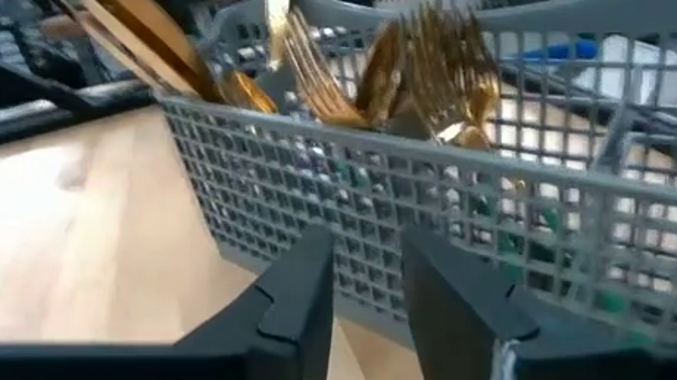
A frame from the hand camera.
**Question:** How far above or below the gripper's pointing line is the utensil seen at (330, 99) in the wrist camera image? No need to be exact.
**Answer:** Up by 1 cm.

**Question:** fingertips to the utensil seen at (330, 99), forward component along the tool axis only? No need to be exact.
**Answer:** 12 cm.

